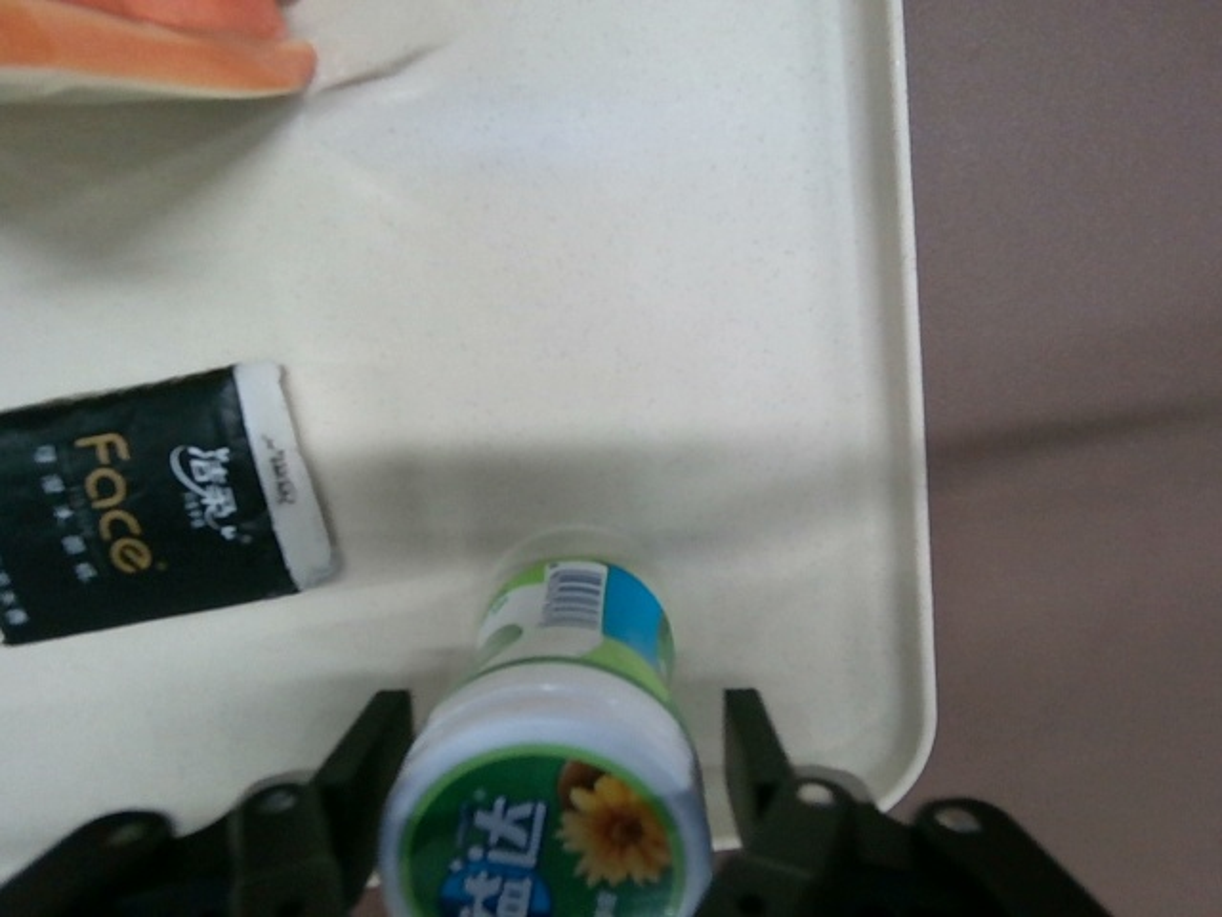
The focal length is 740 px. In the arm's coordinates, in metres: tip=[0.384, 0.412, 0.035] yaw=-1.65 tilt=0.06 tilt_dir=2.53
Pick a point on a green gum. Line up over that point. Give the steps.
Green gum: pixel (573, 621)
Spot straight below the gripper: (573, 712)
Error right in the picture ≈ 0.001 m
Error up in the picture ≈ 0.020 m
Picture right, in the arm's axes = (cos(yaw), sin(yaw)) = (cos(-1.65), sin(-1.65)) = (-0.079, -0.997)
Picture up, in the arm's axes = (-sin(yaw), cos(yaw)) = (0.997, -0.079)
Move = error right × picture right + error up × picture up = 0.001 × (-0.079, -0.997) + 0.020 × (0.997, -0.079) = (0.020, -0.003) m
New position = tip + move = (0.384, 0.412) + (0.020, -0.003) = (0.404, 0.409) m
Distance to move = √(0.020² + (-0.003)²) = 0.02022 m
Lined up to begin with (within 0.02 m)? 0.02022 ≥ 0.02, so no
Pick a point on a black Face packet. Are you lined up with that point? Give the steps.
Black Face packet: pixel (132, 505)
Spot straight below the gripper: (573, 712)
Error right in the picture ≈ -0.096 m
Error up in the picture ≈ 0.044 m
Picture right, in the arm's axes = (cos(yaw), sin(yaw)) = (cos(-1.65), sin(-1.65)) = (-0.079, -0.997)
Picture up, in the arm's axes = (-sin(yaw), cos(yaw)) = (0.997, -0.079)
Move = error right × picture right + error up × picture up = -0.096 × (-0.079, -0.997) + 0.044 × (0.997, -0.079) = (0.051, 0.092) m
New position = tip + move = (0.384, 0.412) + (0.051, 0.092) = (0.435, 0.504) m
Distance to move = √(0.051² + 0.092²) = 0.105 m
Lined up (within 0.02 m)? 0.105 ≥ 0.02, so no
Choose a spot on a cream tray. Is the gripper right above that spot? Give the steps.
Cream tray: pixel (669, 287)
Spot straight below the gripper: (573, 712)
Error right in the picture ≈ 0.023 m
Error up in the picture ≈ 0.088 m
Picture right, in the arm's axes = (cos(yaw), sin(yaw)) = (cos(-1.65), sin(-1.65)) = (-0.079, -0.997)
Picture up, in the arm's axes = (-sin(yaw), cos(yaw)) = (0.997, -0.079)
Move = error right × picture right + error up × picture up = 0.023 × (-0.079, -0.997) + 0.088 × (0.997, -0.079) = (0.086, -0.030) m
New position = tip + move = (0.384, 0.412) + (0.086, -0.030) = (0.470, 0.382) m
Distance to move = √(0.086² + (-0.030)²) = 0.091 m
Lined up (within 0.02 m)? 0.091 ≥ 0.02, so no
